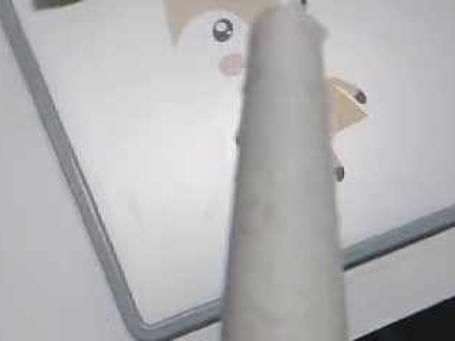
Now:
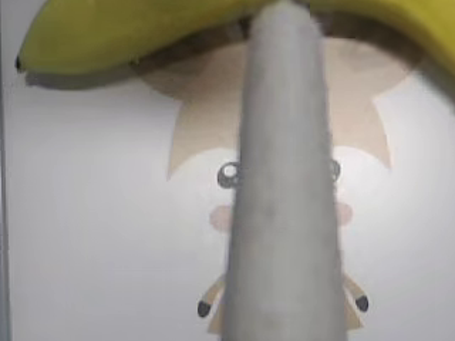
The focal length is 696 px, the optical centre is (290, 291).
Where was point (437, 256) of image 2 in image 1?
[403, 40]
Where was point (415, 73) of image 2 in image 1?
out of view
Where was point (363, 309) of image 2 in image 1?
[362, 101]
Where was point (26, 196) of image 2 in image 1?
[69, 98]
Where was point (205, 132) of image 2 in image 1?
[191, 2]
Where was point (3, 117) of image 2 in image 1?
[27, 41]
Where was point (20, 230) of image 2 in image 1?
[74, 127]
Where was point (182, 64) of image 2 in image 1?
out of view
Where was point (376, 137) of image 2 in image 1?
out of view
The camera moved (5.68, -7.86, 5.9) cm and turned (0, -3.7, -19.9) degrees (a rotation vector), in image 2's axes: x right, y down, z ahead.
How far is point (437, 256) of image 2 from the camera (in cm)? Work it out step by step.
Same point in image 1: (403, 40)
Lens distortion: small
Corrected for the turn = (403, 40) rotated by (0, 3.7, 19.9) degrees = (529, 98)
Parallax in y = 98 - 256 = -158 px
Pixels from centre = 98 - 291 = -193 px
Depth = (focal length × move down - pixels from centre × move ahead) / parallax = (696 × (-7.86) - (-193) × 5.9) / (-158) = (-5470.56 - (-1138.7)) / (-158) = -4331.86 / (-158) = 27.4 cm
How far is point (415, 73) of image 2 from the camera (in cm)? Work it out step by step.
Same point in image 1: out of view, so can't triangulate
Depth ≈ 27.5 cm
